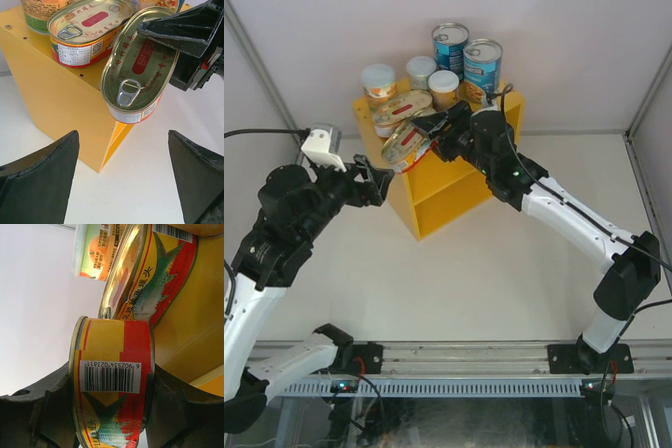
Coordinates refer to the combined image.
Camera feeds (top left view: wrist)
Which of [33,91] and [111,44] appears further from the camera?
[33,91]

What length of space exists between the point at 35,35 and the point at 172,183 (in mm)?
506

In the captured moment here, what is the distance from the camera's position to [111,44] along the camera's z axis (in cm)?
25.9

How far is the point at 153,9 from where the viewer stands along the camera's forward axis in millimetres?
227

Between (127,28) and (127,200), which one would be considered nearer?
(127,28)

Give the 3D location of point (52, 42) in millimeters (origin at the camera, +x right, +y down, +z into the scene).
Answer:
(-71, -84, 223)

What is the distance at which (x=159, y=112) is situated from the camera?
0.665 m

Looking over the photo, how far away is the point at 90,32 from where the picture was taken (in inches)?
9.20

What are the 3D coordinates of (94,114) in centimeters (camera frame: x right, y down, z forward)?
(-2.7, 0.3, 28.5)

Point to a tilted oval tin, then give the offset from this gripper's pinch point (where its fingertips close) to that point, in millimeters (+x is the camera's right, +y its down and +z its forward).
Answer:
(138, 65), offset (20, -70, 49)

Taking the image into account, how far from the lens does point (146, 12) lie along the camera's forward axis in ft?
0.740

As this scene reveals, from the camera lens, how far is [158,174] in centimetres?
54.1

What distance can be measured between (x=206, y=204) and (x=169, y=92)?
690 millimetres

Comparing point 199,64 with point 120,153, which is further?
point 120,153

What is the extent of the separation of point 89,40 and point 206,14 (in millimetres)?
138

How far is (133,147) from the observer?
577mm

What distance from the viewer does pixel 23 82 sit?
0.369 metres

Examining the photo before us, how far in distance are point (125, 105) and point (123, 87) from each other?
22 millimetres
